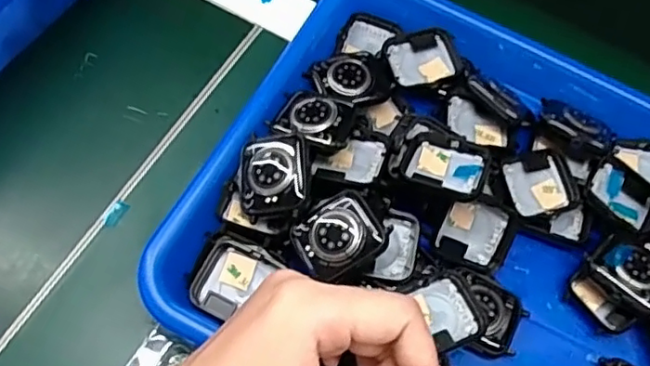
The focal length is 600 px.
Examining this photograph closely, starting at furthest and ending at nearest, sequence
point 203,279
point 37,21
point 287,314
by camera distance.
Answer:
point 37,21
point 203,279
point 287,314

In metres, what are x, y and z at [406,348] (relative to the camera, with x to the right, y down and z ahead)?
(0.029, 0.059, 0.212)

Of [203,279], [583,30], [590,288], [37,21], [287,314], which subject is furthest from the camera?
[583,30]

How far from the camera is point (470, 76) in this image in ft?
1.125

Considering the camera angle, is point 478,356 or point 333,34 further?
point 333,34

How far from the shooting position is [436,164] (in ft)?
1.019

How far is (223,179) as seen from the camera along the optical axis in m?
0.298

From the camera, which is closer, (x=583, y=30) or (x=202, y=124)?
(x=202, y=124)

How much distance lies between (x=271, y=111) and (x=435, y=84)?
9.8 cm

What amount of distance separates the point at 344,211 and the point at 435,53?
5.19 inches

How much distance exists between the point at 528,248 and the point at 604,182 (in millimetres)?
59

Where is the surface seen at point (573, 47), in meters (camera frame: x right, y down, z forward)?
(0.477, -0.259, 1.143)

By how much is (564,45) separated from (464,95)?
0.905 m

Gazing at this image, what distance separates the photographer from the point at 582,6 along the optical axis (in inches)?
43.60

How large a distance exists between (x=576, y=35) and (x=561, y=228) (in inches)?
36.50

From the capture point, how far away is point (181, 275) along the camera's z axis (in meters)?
0.281

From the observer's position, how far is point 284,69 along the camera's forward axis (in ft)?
1.079

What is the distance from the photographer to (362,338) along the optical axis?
0.676 ft

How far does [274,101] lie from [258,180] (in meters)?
0.053

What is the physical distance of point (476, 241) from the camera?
314 mm

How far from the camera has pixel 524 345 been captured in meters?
0.301

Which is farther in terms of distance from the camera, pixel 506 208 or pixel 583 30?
pixel 583 30

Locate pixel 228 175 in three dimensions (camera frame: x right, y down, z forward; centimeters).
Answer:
(-4.8, -0.4, 30.0)
